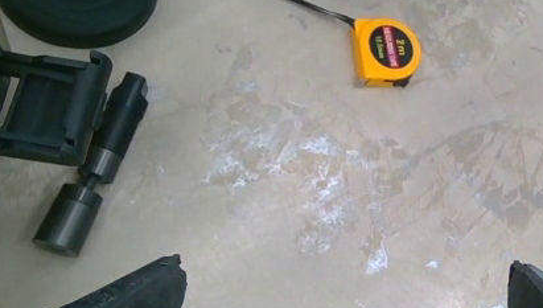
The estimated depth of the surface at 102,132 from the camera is 40 cm.
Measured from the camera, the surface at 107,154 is 40 cm away.
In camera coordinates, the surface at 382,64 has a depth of 46 cm.
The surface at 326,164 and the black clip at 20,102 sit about 23 cm from each other.
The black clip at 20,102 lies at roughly 29 cm from the camera.
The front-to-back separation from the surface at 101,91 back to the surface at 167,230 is 13 cm.
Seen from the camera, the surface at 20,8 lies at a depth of 42 cm.
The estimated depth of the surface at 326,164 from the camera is 45 cm.
